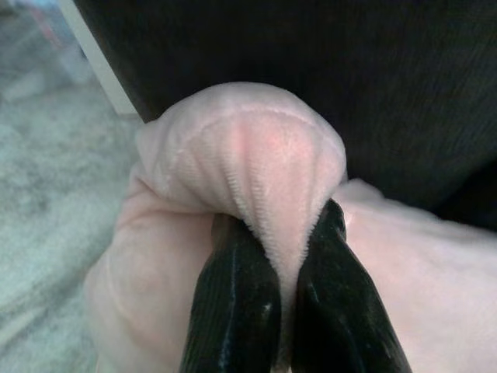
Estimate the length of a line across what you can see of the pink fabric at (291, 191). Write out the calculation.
Physical span ≈ 6.1 cm
Endpoints: (291, 94), (291, 341)
Span in pixels = 341 - 94 = 247 px
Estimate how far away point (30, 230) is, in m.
0.434
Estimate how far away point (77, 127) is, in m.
0.512
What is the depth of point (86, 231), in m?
0.434
